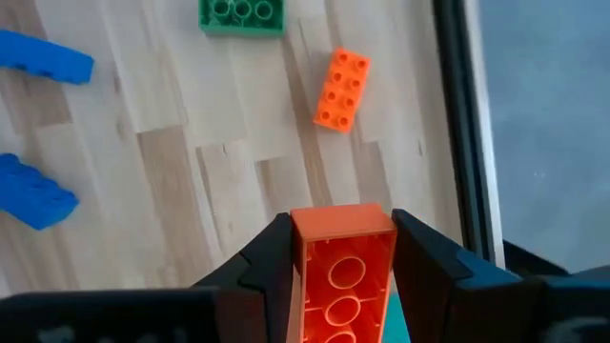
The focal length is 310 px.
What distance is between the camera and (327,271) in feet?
0.301

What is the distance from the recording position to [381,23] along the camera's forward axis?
0.274m

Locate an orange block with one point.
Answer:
(341,276)

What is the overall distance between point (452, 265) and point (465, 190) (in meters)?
0.261

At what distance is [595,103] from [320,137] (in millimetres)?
1554

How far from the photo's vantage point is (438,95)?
0.290m

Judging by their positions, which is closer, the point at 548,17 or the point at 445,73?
the point at 445,73

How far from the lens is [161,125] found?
257 millimetres

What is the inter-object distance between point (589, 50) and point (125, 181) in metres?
1.673

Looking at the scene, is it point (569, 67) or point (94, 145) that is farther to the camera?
point (569, 67)

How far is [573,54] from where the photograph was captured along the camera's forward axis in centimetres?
122.1

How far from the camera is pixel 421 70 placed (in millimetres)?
284

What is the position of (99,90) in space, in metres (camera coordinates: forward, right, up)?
(0.247, -0.171, 0.065)

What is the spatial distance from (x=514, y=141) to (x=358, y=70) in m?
1.265

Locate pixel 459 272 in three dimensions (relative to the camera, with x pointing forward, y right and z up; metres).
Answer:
(0.064, 0.031, -0.021)

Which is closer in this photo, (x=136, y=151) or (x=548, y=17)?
(x=136, y=151)

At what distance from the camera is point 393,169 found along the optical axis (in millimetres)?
292

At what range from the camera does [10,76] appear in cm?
23.6
